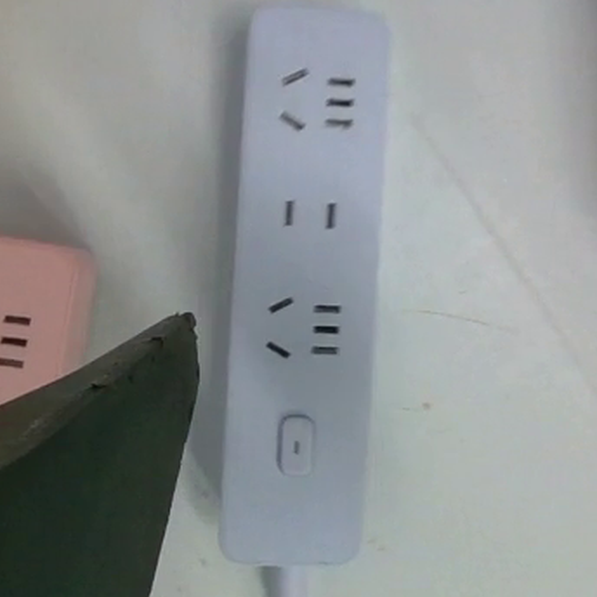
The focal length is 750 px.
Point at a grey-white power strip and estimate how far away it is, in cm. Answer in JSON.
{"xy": [302, 311], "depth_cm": 22.8}
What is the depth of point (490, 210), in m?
0.265
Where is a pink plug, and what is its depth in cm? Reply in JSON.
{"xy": [0, 318], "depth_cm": 21.8}
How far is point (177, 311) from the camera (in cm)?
25.2
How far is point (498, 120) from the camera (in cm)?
26.6
